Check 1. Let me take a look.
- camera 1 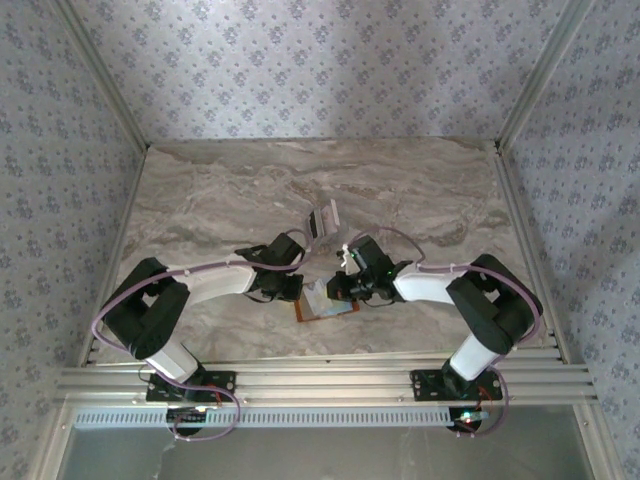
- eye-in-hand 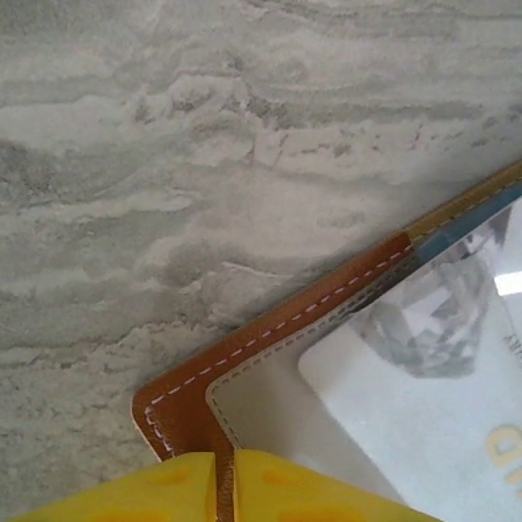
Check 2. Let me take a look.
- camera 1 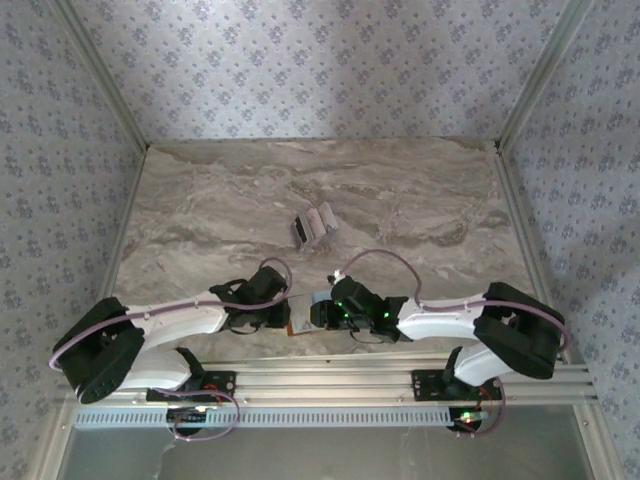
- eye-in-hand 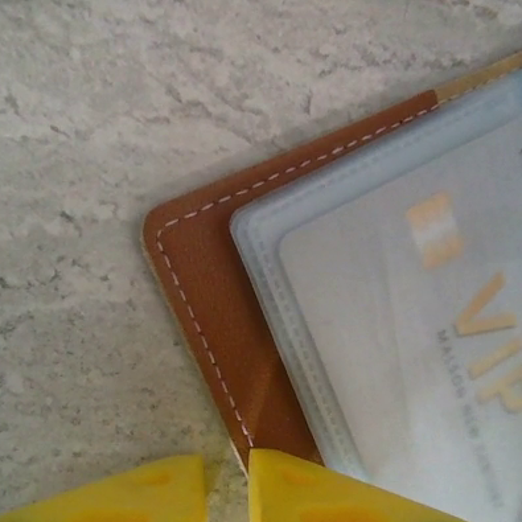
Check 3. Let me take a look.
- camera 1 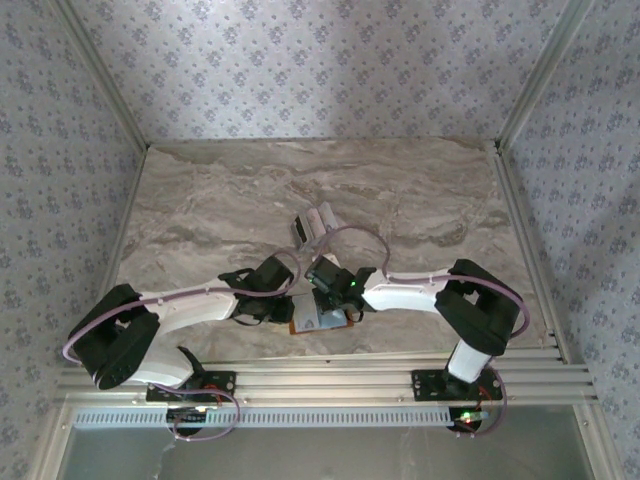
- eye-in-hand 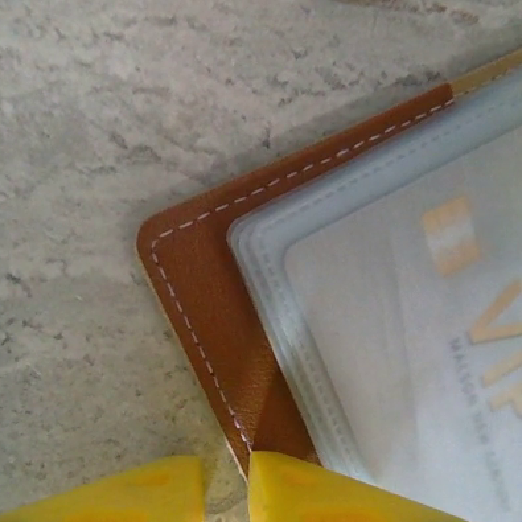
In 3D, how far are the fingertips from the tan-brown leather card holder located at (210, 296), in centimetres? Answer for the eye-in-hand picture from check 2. 3 cm.
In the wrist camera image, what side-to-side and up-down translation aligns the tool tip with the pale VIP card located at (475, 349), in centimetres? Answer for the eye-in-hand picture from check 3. 4 cm right; 2 cm up.
